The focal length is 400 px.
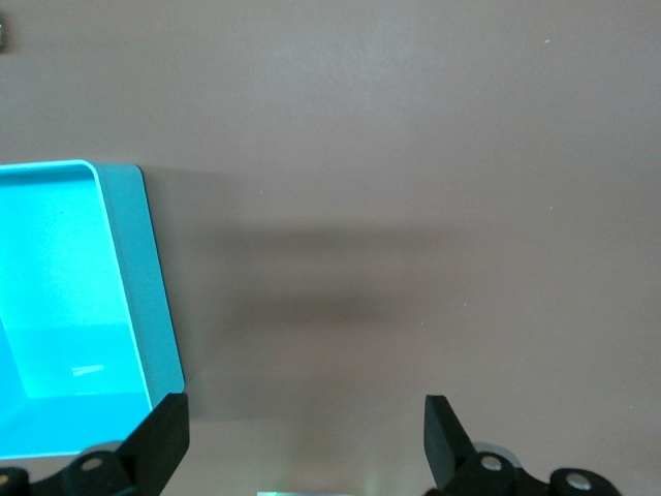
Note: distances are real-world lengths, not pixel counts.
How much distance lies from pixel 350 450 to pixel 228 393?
192 millimetres

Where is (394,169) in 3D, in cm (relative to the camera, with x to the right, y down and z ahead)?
(6.9, -9.4, 45.9)

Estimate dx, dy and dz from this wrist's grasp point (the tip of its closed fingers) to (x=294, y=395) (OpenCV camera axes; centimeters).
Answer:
(-4.3, 13.2, 38.0)

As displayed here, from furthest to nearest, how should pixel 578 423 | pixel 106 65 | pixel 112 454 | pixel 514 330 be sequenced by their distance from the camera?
pixel 578 423 → pixel 514 330 → pixel 106 65 → pixel 112 454

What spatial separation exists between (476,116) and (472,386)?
0.346 metres

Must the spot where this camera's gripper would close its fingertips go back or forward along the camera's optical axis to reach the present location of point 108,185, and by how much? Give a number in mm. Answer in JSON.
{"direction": "forward", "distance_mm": 223}

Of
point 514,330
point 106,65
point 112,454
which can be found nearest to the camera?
point 112,454

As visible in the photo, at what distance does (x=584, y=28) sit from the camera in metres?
0.415

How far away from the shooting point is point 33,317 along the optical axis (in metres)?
0.516

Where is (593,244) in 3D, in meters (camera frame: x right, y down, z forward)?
(0.313, -0.010, 0.479)

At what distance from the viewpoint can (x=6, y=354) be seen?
0.522 meters

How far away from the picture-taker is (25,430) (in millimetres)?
491

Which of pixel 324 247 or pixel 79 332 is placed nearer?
pixel 324 247

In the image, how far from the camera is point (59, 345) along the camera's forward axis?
527mm

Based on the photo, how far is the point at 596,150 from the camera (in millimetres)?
449

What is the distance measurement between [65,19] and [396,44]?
0.351 metres

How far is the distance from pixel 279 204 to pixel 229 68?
0.156 m

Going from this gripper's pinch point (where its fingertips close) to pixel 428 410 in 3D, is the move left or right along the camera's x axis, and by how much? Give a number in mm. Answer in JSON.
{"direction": "right", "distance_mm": 44}

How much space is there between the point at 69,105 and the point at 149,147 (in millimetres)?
96

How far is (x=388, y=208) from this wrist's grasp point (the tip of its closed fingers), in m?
0.336

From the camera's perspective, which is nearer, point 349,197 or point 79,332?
point 349,197

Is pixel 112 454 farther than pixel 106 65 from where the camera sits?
No

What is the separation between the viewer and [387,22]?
16.39 inches

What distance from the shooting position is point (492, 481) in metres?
0.097

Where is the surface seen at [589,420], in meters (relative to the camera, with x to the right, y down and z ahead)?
(0.353, 0.232, 0.548)

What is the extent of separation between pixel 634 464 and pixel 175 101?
0.776 m

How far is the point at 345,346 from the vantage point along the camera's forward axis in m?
0.523
